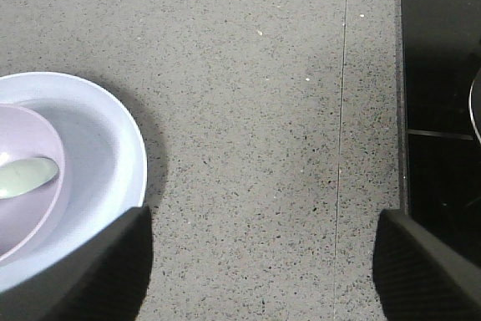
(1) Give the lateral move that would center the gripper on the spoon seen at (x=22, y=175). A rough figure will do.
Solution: 20 centimetres to the left
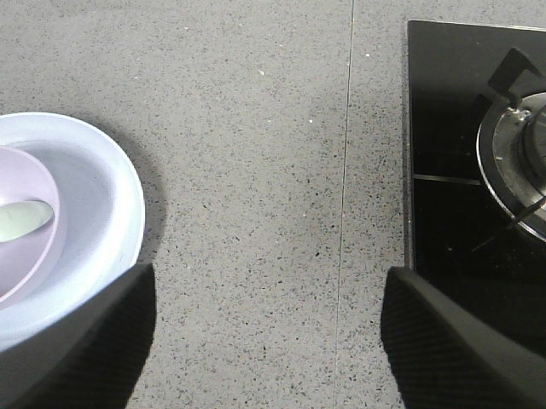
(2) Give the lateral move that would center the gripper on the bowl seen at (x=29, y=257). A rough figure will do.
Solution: 20 centimetres to the left
